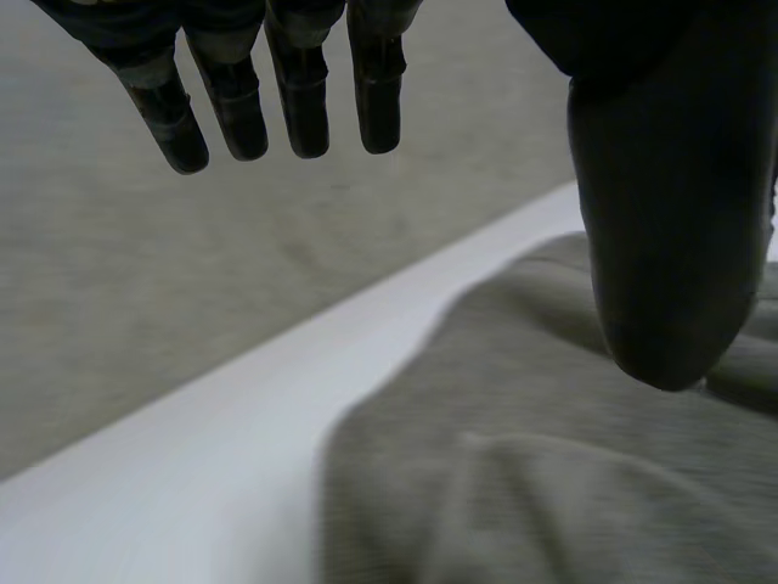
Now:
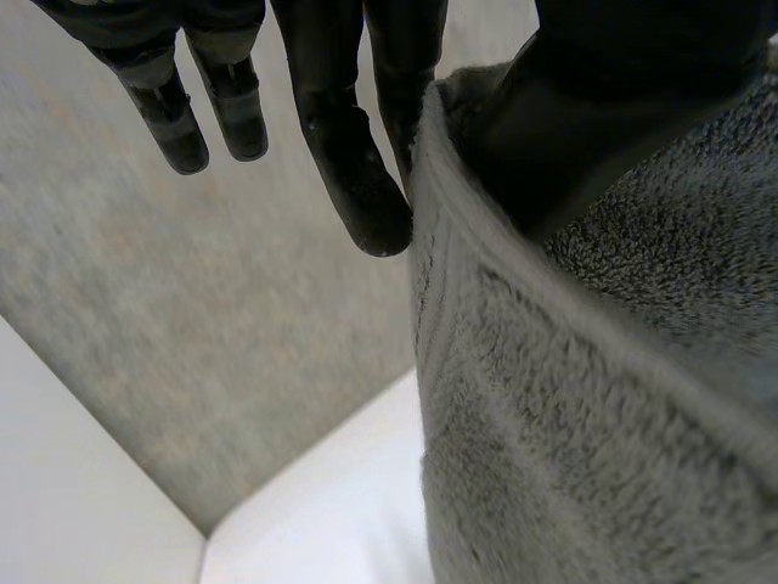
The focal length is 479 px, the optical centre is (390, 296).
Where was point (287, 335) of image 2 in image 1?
[47, 310]
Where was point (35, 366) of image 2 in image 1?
out of view
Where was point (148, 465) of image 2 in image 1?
out of view
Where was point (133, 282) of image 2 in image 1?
out of view
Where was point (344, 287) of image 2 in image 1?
[137, 267]
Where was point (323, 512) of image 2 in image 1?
[22, 542]
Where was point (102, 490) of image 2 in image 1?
out of view
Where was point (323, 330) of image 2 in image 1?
[99, 312]
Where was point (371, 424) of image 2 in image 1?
[134, 431]
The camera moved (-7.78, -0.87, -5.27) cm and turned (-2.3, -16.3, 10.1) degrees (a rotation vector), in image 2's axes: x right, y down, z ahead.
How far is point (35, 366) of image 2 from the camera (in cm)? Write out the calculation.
Same point in image 1: out of view, so can't triangulate
Depth by eye: about 62.4 cm
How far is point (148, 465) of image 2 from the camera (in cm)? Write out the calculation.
Same point in image 1: out of view, so can't triangulate
Depth by eye: about 68.9 cm
